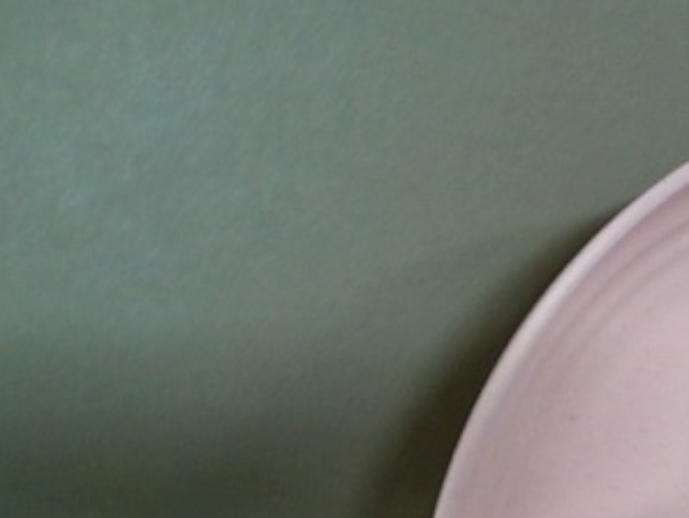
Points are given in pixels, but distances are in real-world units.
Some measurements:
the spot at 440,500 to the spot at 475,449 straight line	1 centimetre.
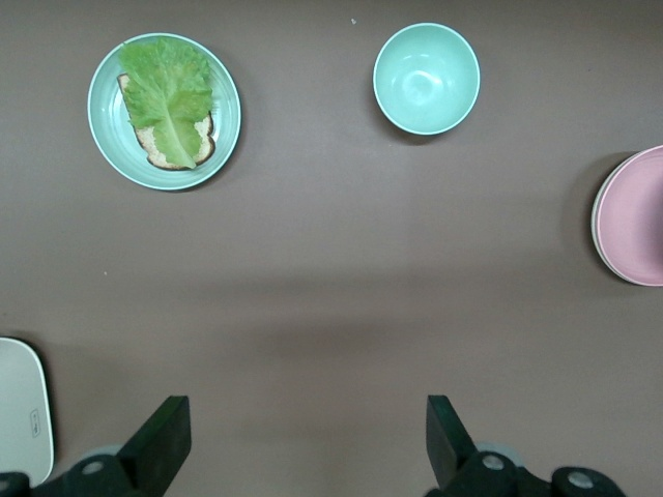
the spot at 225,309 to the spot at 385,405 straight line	28 centimetres.
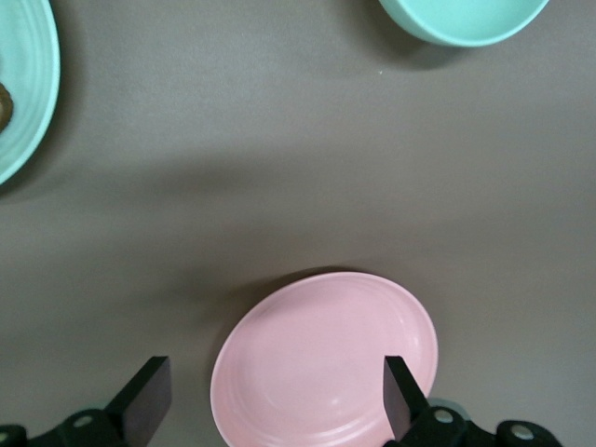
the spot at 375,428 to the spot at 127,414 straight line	29 centimetres.
